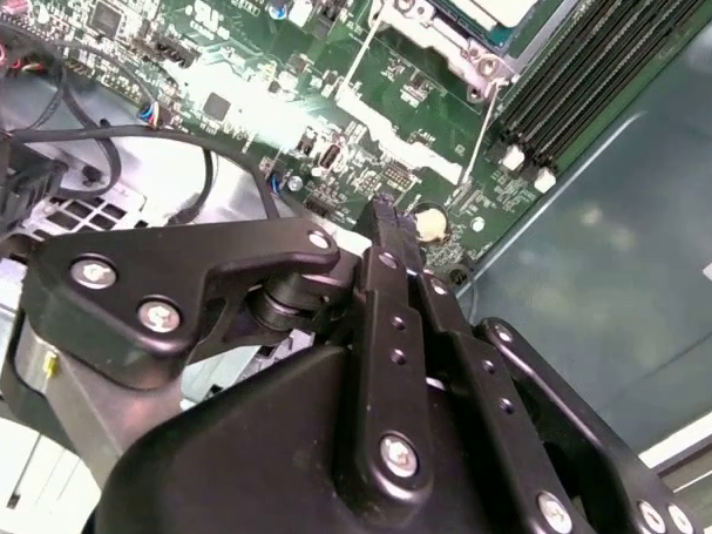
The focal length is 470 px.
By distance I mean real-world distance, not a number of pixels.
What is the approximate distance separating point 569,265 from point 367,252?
12.4cm

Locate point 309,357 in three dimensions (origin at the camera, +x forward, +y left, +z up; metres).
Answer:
(0.084, 0.008, -0.016)

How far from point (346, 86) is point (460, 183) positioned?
0.07m

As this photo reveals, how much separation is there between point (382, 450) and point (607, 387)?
0.13 metres

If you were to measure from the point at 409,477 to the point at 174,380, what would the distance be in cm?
3.9

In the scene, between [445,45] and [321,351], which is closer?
[321,351]

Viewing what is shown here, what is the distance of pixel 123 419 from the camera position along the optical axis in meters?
0.06

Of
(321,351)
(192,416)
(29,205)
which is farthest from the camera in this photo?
(29,205)

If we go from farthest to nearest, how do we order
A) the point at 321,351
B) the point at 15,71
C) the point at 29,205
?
1. the point at 15,71
2. the point at 29,205
3. the point at 321,351

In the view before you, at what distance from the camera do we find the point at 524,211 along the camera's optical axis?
252 millimetres

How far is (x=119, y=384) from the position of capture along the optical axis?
0.07 meters

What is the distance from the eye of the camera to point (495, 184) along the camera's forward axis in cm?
24.4

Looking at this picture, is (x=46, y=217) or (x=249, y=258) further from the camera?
(x=46, y=217)

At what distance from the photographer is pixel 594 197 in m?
0.21

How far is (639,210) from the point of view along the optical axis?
0.19 metres

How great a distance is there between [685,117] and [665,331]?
9.5 cm

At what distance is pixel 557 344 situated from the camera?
0.19 metres

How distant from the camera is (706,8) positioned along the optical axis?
0.650 feet

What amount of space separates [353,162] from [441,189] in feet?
0.16

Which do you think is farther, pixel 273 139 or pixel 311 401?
pixel 273 139

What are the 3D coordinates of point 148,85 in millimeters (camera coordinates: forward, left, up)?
(220, 99, 87)

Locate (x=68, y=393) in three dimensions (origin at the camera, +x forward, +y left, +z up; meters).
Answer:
(0.067, 0.042, -0.019)

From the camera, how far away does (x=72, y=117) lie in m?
0.23
